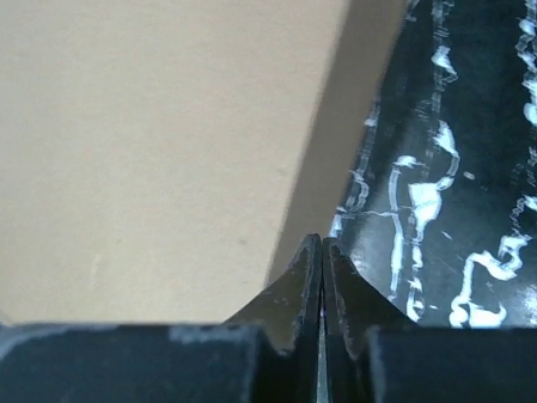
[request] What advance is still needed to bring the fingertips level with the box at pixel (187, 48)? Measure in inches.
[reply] Roughly 3.0 inches
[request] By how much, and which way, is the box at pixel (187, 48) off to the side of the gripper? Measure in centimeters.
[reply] Left 5.2 centimeters
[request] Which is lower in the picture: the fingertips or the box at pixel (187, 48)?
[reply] The fingertips
